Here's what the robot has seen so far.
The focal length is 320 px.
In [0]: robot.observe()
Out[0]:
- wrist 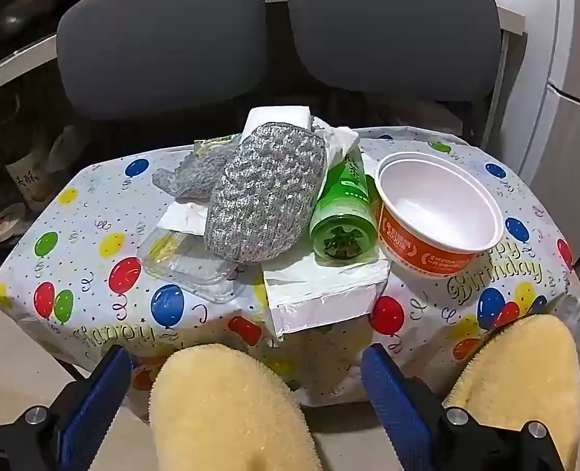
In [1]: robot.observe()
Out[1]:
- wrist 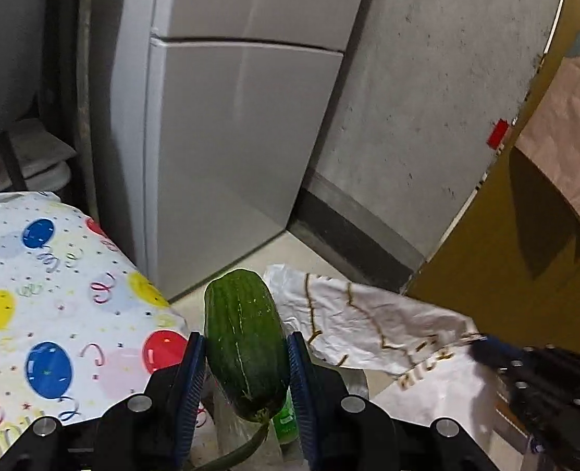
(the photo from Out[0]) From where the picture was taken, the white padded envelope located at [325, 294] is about 30.1 centimetres away.
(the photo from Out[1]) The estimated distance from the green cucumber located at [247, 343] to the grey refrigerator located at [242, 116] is 52.0 centimetres.
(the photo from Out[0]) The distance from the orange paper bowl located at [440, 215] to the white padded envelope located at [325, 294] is 18.5 centimetres.
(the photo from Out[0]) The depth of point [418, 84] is 51.4 centimetres.
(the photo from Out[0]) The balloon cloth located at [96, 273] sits 34.3 centimetres from the camera.
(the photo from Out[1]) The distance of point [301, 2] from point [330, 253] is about 77.6 centimetres.
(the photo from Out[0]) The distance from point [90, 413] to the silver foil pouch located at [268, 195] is 24.5 centimetres.
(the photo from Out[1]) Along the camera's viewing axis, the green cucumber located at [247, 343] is 11.1 centimetres out.
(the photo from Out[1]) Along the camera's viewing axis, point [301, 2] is 47.6 centimetres out.
